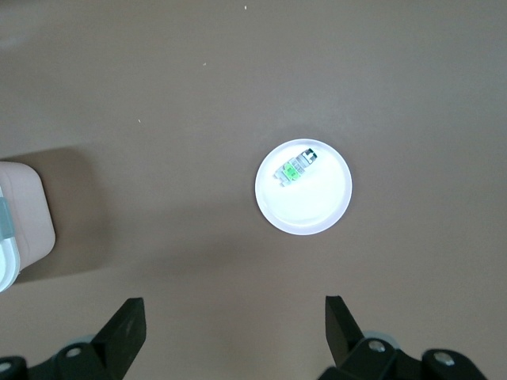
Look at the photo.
Which one is the better candidate to cover up the other by being placed over it, the small green-and-silver component seen at x=291, y=170 or the white plate seen at x=305, y=207?
the white plate
If the white plate seen at x=305, y=207 were laid flat and centered on top of the small green-and-silver component seen at x=291, y=170, would it overhang the edges?
yes
